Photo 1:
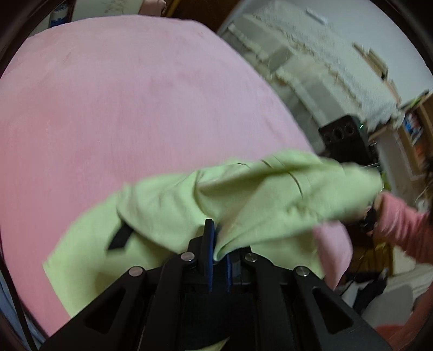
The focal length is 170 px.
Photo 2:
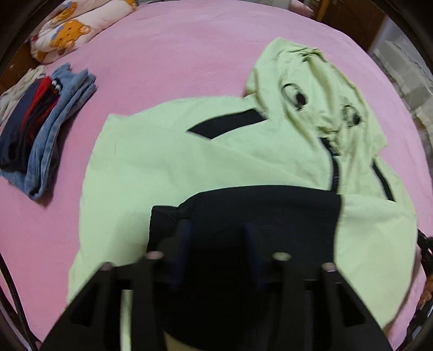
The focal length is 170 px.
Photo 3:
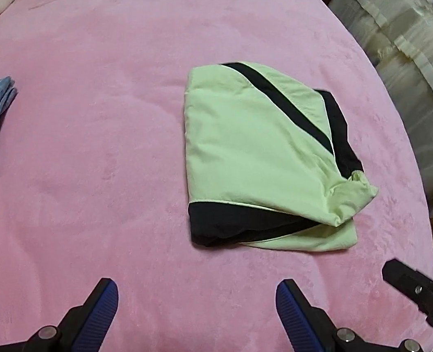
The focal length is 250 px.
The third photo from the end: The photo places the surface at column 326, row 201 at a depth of 9.2 cm.
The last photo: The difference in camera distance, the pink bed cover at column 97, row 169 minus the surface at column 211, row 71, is -9.1 cm.
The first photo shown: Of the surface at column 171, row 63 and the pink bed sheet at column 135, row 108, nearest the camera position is the pink bed sheet at column 135, row 108.
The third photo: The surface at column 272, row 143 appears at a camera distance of 41.0 cm.
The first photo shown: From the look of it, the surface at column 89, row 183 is 20.3 cm from the camera.
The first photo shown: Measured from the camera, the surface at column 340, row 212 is 9.1 cm away.
